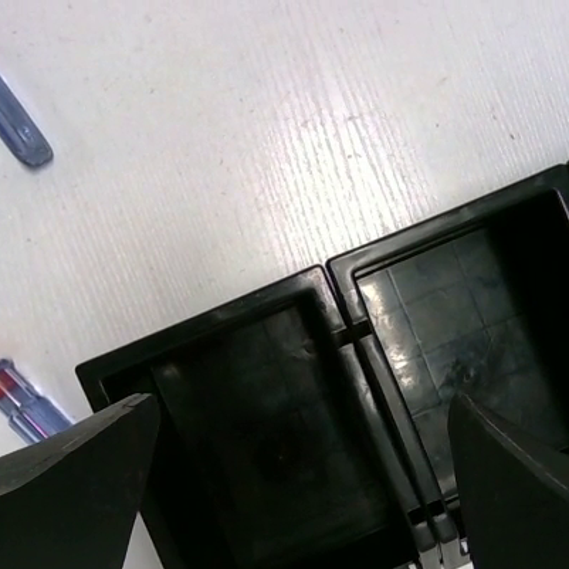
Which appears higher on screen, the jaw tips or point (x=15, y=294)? Point (x=15, y=294)
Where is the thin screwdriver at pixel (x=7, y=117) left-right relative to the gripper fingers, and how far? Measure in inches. Left: 6.7 inches
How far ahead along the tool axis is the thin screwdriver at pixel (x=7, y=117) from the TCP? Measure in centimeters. 20.7 centimeters
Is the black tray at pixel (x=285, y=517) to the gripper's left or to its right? Left
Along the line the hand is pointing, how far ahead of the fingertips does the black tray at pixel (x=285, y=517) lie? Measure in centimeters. 4.9 centimeters
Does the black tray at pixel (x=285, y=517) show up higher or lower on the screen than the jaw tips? Lower
